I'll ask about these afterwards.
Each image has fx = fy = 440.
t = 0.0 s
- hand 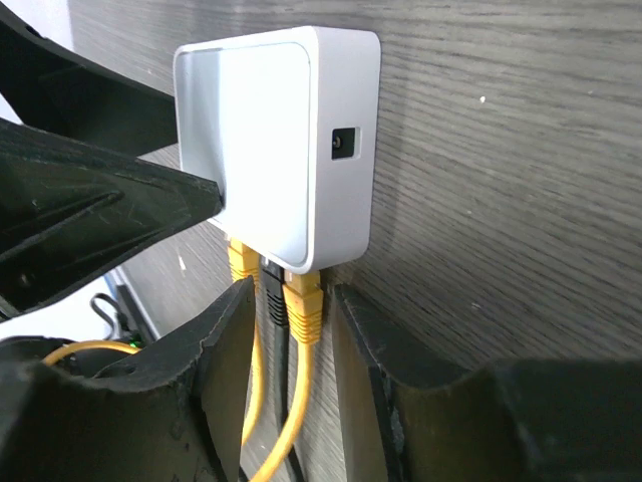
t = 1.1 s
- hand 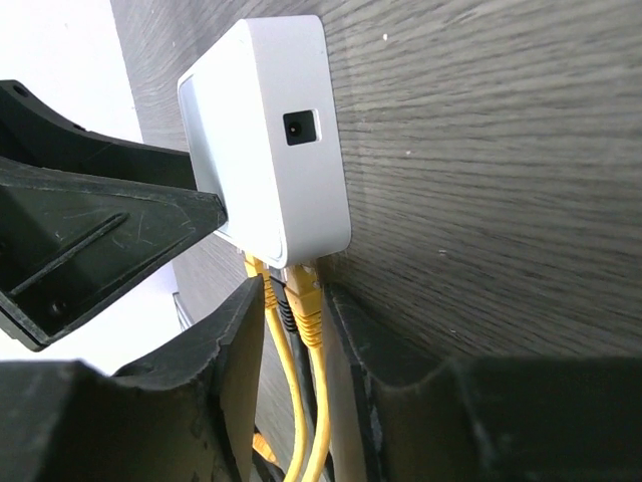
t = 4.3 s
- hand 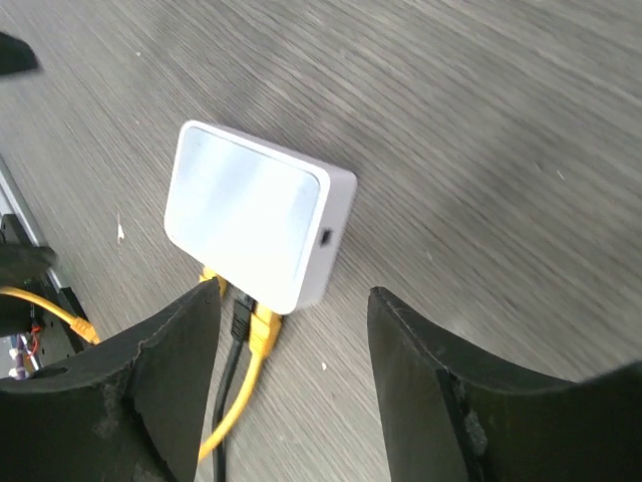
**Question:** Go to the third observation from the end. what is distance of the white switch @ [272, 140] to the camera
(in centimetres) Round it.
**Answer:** 13 cm

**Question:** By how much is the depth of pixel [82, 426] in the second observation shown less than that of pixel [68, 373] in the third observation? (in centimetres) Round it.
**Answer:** 4 cm

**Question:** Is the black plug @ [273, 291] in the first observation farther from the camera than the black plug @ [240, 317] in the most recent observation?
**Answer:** nope

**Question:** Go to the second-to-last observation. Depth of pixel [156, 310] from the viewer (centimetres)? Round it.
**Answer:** 67 cm

